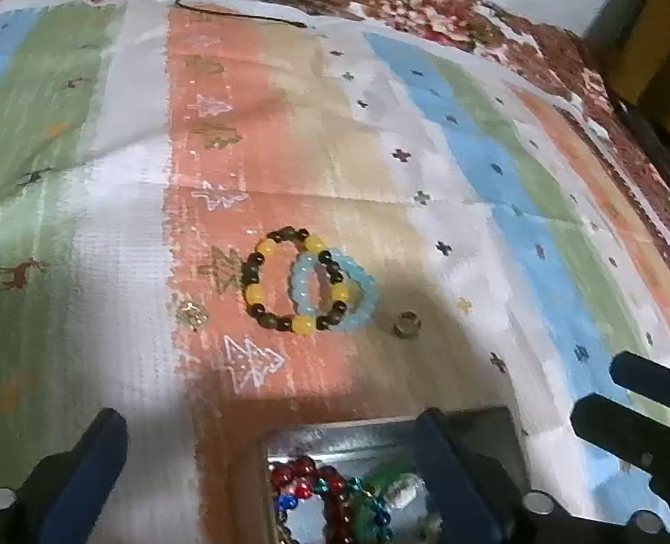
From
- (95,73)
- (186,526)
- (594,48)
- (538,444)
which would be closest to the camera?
(186,526)

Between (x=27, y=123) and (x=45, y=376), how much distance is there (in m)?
0.247

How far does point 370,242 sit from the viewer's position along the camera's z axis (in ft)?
1.142

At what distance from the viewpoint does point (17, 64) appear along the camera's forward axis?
0.337 metres

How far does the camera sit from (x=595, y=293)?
0.453m

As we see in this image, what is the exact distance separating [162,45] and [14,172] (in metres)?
0.256

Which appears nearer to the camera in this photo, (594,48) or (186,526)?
(186,526)

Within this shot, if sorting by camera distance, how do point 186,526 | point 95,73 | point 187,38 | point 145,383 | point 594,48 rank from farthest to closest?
point 594,48 → point 187,38 → point 95,73 → point 145,383 → point 186,526

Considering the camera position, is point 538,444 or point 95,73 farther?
point 95,73

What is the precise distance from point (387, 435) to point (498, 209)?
1.044 feet

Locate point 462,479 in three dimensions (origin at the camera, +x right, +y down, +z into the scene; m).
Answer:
(0.029, 0.044, 0.084)

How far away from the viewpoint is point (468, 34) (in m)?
0.841

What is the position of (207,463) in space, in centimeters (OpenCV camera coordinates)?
(-6.5, 10.1, 20.3)

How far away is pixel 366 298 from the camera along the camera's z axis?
0.312 metres

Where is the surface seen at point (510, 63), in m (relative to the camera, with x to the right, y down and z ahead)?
(0.431, -0.494, 0.881)

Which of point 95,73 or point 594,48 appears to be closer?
point 95,73

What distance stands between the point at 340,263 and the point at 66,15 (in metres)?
0.507

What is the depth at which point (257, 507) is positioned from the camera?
0.151m

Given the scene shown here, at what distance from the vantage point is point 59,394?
190 mm

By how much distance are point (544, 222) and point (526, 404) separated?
0.872 feet

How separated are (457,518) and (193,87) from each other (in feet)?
1.421

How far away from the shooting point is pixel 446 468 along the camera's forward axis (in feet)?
0.302

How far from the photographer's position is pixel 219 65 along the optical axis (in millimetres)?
433
